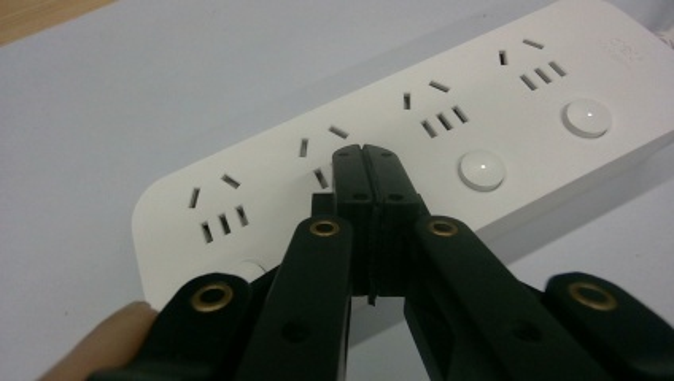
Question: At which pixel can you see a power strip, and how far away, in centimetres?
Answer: (414, 151), 12.4 centimetres

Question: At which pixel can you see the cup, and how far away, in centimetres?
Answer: No cup in view, so I can't say.

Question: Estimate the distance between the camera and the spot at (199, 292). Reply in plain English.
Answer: Looks like 6.3 centimetres.

